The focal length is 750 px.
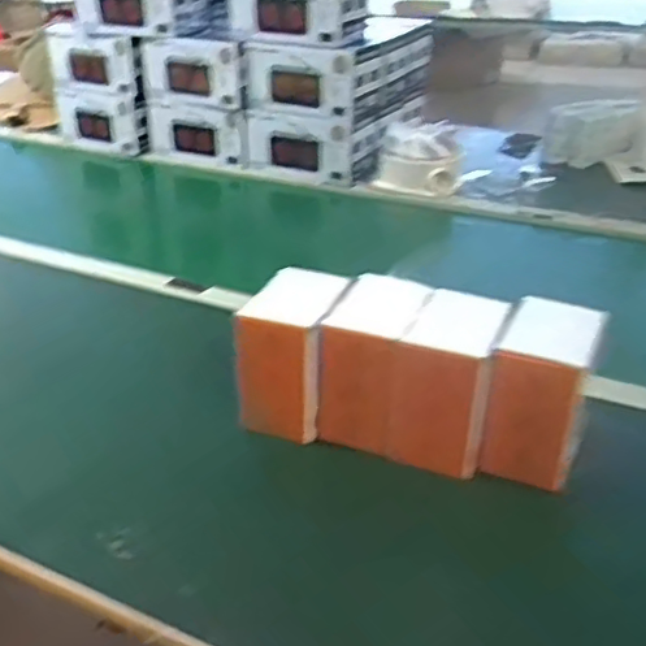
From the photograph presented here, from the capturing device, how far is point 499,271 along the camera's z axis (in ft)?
3.94

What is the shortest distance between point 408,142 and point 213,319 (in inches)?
19.45

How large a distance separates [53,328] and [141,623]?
0.56 m

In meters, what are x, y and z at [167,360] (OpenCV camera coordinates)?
(-0.186, 0.045, 0.888)

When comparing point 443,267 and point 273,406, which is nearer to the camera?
point 273,406

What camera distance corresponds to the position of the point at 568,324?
0.62m

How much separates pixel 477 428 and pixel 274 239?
2.604 feet

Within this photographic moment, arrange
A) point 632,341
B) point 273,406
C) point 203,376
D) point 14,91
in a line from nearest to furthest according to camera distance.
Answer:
point 273,406 < point 203,376 < point 632,341 < point 14,91

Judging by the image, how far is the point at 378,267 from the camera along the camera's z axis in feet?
4.11

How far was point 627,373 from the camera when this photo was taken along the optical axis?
48.06 inches

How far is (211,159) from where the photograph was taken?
1.29 meters

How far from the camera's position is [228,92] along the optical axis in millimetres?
1223

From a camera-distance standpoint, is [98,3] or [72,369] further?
[98,3]

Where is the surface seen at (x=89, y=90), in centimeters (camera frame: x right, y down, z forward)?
(-41.5, -41.2, 133.5)

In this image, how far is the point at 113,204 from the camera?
1.43 metres

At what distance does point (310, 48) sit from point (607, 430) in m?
0.75

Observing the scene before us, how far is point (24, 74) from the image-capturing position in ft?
5.44

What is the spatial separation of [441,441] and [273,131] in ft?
2.51

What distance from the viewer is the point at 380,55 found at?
3.949ft

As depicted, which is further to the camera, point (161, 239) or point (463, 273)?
point (161, 239)

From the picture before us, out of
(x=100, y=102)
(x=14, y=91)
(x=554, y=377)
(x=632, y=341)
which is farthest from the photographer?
(x=14, y=91)

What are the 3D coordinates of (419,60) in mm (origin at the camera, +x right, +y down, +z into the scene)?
(160, -439, 1295)

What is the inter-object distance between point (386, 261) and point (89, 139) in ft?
1.97
